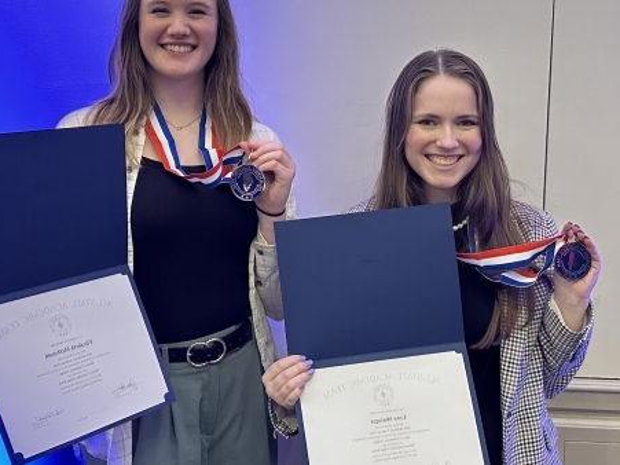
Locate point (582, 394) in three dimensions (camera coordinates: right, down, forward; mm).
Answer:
(761, 452, 2062)

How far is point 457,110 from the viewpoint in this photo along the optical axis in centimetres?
141

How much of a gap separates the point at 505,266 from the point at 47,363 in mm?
813

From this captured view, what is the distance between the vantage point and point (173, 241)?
4.59 ft

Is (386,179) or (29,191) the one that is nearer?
(29,191)

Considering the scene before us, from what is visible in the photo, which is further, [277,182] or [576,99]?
[576,99]

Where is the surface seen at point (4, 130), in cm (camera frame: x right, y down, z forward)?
(-90, -30, 213)

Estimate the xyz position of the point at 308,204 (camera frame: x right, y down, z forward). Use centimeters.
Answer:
(0, -8, 209)

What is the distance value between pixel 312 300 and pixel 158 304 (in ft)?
1.16

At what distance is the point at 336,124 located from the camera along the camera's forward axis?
205 cm

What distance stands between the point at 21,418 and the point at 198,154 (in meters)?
0.59

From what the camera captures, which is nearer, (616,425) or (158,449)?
(158,449)

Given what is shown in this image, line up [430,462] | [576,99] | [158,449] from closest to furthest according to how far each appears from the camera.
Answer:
1. [430,462]
2. [158,449]
3. [576,99]

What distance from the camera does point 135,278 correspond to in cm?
141

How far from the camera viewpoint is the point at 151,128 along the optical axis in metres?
1.47

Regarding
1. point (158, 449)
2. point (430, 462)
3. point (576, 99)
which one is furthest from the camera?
point (576, 99)

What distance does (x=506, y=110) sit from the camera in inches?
78.4

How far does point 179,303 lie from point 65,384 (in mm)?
263

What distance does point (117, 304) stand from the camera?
1.27 metres

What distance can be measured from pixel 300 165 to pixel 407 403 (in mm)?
1016

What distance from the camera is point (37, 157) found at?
1.24m

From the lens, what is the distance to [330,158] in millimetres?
2064

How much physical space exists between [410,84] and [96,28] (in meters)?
1.08
